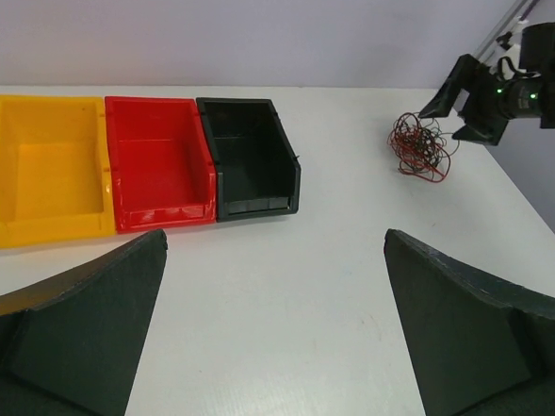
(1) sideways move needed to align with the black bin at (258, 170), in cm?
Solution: left by 2.7 centimetres
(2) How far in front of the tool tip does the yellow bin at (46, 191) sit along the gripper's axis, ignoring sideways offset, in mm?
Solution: 220 millimetres
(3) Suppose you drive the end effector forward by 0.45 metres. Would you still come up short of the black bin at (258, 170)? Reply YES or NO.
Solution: NO
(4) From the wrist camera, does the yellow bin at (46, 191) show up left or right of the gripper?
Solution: left
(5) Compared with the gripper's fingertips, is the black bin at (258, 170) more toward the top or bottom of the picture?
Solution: top
